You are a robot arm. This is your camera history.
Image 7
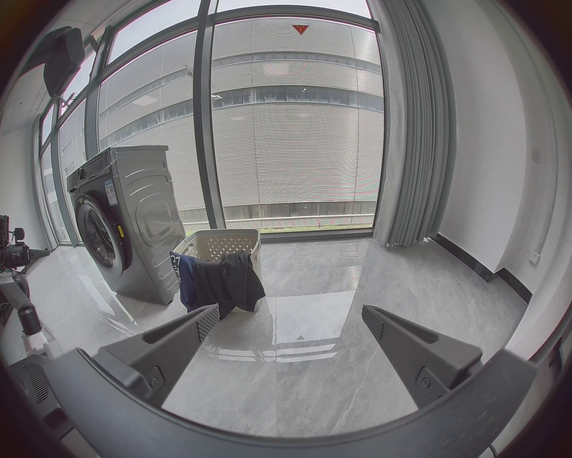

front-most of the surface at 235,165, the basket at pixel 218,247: the basket at pixel 218,247
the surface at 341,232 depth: 1400 mm
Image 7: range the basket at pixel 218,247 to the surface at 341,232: 1065 mm
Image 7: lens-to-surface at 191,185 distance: 1174 mm
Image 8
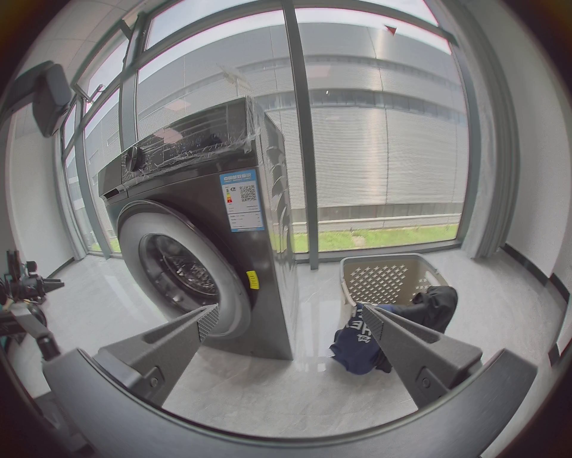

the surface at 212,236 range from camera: 284 mm
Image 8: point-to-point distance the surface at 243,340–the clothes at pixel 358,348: 392 mm
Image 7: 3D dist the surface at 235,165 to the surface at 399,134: 1263 mm
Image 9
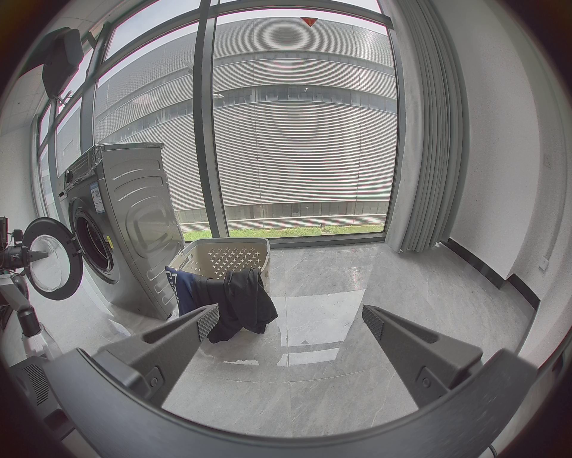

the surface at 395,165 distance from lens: 1089 mm
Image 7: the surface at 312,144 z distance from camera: 1123 mm
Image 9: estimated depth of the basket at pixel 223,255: 720 mm
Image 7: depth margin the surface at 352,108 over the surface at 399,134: 166 mm
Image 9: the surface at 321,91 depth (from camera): 859 mm
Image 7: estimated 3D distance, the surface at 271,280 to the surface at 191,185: 1026 mm
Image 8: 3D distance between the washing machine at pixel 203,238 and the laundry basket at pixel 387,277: 707 mm
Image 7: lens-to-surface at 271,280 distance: 933 mm
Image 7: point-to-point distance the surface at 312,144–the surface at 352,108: 459 mm
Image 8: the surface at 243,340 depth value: 478 mm
